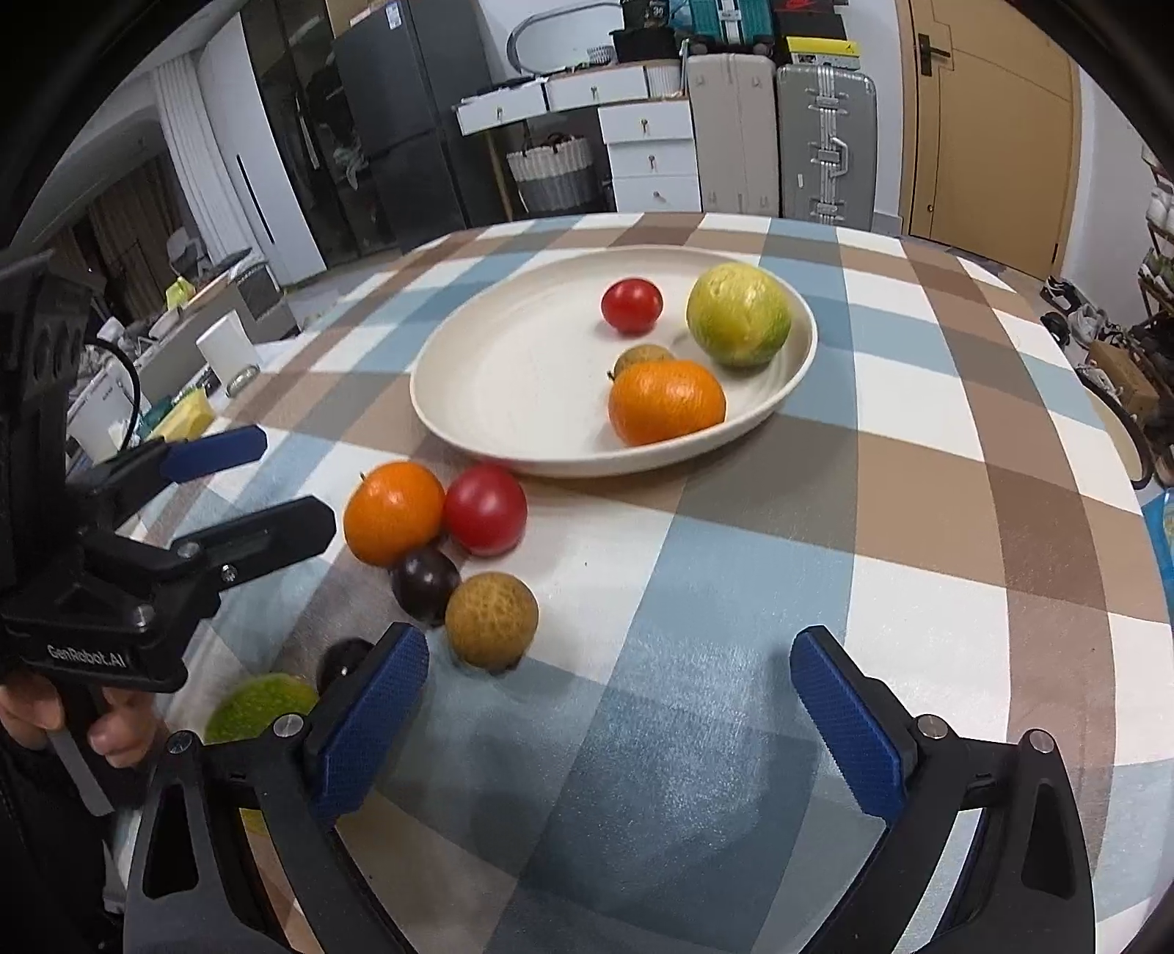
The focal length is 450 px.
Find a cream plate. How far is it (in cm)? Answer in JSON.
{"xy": [499, 381], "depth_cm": 22.3}
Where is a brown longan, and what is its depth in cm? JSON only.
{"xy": [490, 620], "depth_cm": 11.5}
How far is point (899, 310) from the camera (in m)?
0.225
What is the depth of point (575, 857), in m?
0.091
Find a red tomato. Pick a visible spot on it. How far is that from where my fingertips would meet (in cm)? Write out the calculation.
Where the fingertips would meet: at (611, 630), depth ≈ 12.9 cm
Red tomato: at (485, 509), depth ≈ 13.9 cm
Ahead = object depth - fingertip depth = 13.9 - 12.9 = 1.0 cm
Right of the fingertips ≈ -4.0 cm
Down from the fingertips ≈ -3.5 cm
Distance = √(ahead² + right² + down²) = √(1.0² + (-4.0)² + (-3.5)²) = 5.4 cm
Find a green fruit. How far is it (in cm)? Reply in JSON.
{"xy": [257, 707], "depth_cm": 9.1}
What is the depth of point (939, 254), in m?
0.289
